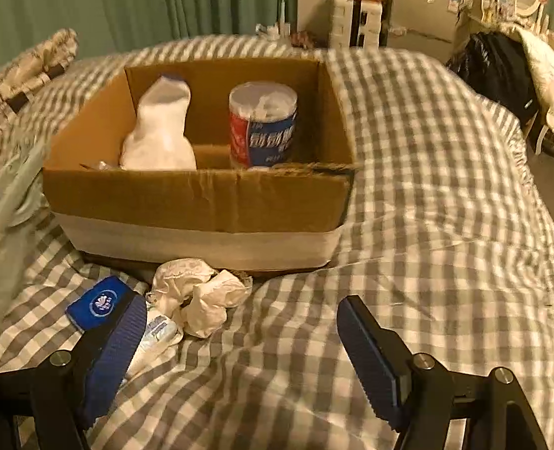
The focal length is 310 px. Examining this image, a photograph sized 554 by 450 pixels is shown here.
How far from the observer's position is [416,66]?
295 mm

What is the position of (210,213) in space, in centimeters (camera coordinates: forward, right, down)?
(17.5, -3.8, -0.7)

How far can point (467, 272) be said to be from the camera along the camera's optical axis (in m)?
0.182

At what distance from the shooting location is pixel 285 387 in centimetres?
15.3

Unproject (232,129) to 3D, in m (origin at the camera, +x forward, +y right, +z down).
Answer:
(0.263, -0.038, -0.085)

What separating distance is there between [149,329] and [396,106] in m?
0.314

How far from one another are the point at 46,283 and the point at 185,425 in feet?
0.510

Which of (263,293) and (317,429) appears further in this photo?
(263,293)

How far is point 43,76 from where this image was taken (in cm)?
38.8

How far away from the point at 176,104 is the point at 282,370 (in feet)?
0.821

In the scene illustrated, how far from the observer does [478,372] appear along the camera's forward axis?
135mm

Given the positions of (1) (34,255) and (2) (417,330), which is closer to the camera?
(2) (417,330)

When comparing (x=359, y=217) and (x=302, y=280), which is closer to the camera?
(x=302, y=280)

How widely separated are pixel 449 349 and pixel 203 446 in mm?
148

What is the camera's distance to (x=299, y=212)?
0.178 m

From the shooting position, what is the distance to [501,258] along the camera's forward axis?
0.189 m

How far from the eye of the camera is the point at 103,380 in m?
0.067

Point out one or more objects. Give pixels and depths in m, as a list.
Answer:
- crumpled white cloth (200, 295): 0.196 m
- blue-and-white packet (101, 305): 0.191 m
- red-and-blue can (261, 123): 0.244 m
- checked bedcover (416, 204): 0.244 m
- box (202, 198): 0.167 m
- white sock (160, 129): 0.262 m
